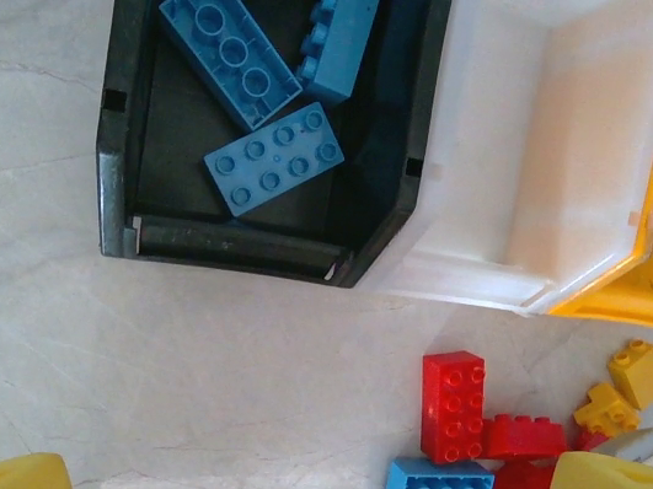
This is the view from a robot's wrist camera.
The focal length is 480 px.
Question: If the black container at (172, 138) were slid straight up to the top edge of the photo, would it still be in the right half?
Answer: no

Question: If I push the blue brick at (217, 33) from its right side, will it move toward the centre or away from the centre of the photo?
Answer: away from the centre

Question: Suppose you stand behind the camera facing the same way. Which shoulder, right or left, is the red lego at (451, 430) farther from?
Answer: left

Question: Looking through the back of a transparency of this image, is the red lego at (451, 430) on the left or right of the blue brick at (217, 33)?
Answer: left

